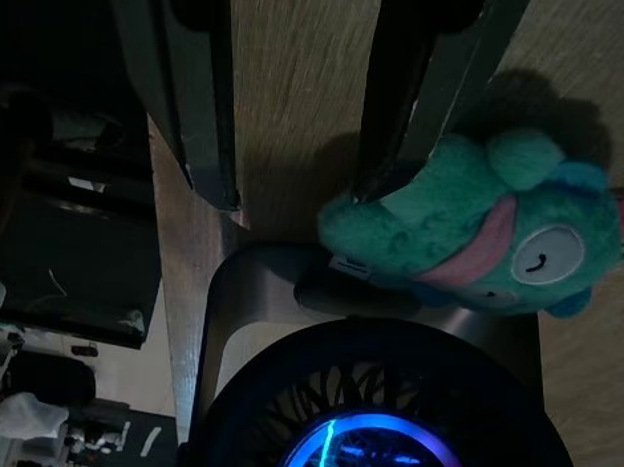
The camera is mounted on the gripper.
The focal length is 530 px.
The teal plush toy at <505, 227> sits 17.8 centimeters from the camera.
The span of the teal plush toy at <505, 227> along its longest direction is 10.2 centimeters.
